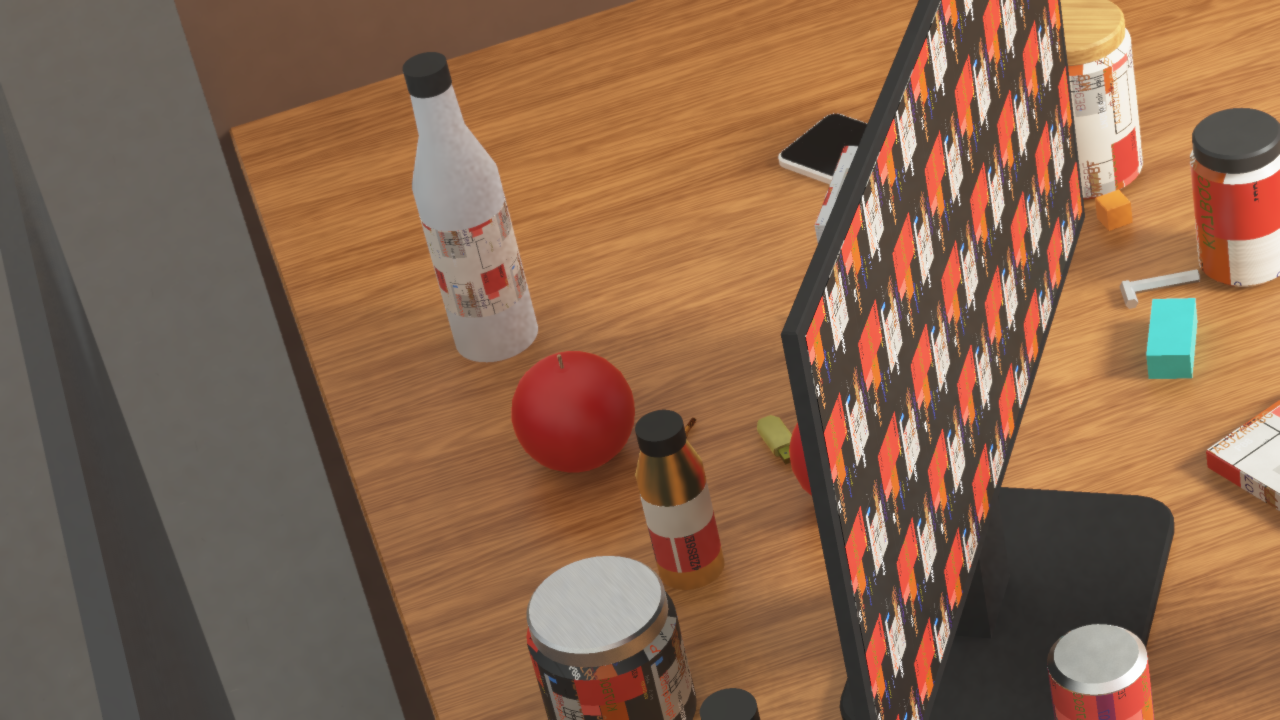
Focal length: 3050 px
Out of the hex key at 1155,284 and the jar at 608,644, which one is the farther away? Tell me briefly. Farther: the hex key
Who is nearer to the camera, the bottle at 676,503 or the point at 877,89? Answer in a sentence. The bottle at 676,503 is the nearer one.
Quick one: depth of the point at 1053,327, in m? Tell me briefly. 2.06 meters.
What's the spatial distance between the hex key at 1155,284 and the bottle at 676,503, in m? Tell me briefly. About 0.40 meters apart.
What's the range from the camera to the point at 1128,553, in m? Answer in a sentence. I'd estimate 1.86 meters.
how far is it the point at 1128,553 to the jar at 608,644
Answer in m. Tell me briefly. 0.34 meters
